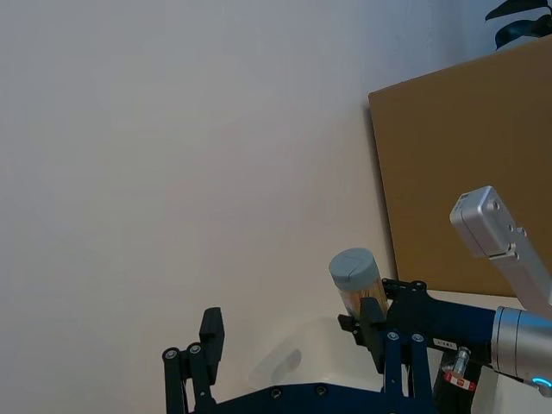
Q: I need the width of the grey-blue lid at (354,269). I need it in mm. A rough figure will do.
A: 49 mm or so.
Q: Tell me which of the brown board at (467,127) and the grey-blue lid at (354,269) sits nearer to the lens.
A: The nearer one is the grey-blue lid.
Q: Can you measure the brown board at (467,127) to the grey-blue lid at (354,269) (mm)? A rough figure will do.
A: I get 562 mm.
